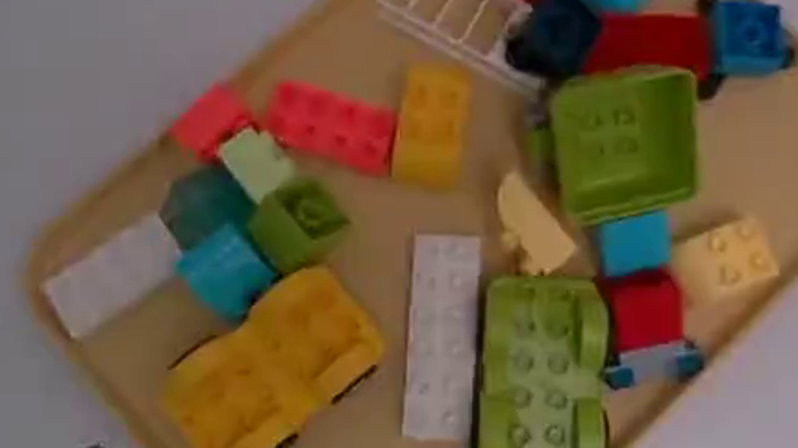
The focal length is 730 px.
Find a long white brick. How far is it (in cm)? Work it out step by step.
Position in the image: (445, 337)
Edge pixels: (436, 441), (448, 236)
Apparent span = √((448 − 436)² + (441 − 236)²) = 205 px
True span ≈ 9.7 cm
Distance from the camera = focal length × true span ÷ apparent span = 730 × 9.7 ÷ 205 = 34.5 cm
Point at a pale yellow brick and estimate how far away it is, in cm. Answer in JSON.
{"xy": [726, 258], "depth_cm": 34.8}
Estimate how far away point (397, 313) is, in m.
0.355
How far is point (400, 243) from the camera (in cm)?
36.1
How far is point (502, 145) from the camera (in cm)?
37.2
